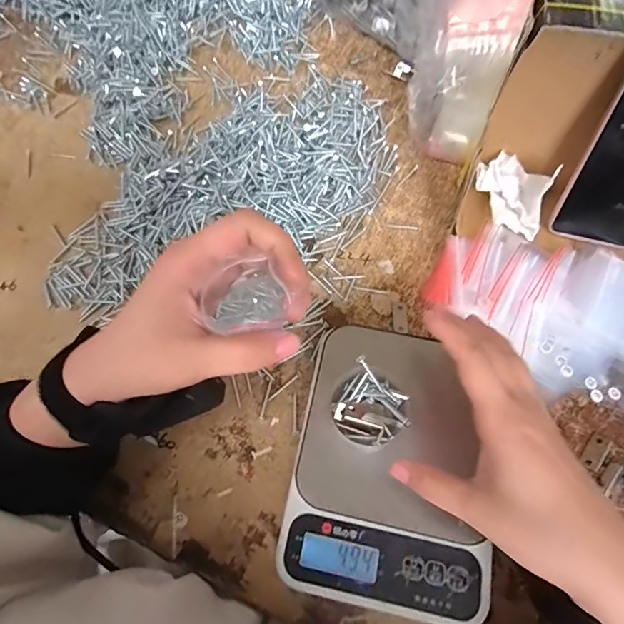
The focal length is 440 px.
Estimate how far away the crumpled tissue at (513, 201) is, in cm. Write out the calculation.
Opposite edges: (561, 164), (532, 241)
True size ≈ 7.7 cm
Size in pixels = √((561 - 532)² + (241 - 164)²) = 82 px
Depth = focal length · true size / size in pixels = 440 · 7.7 / 82 = 41.3 cm
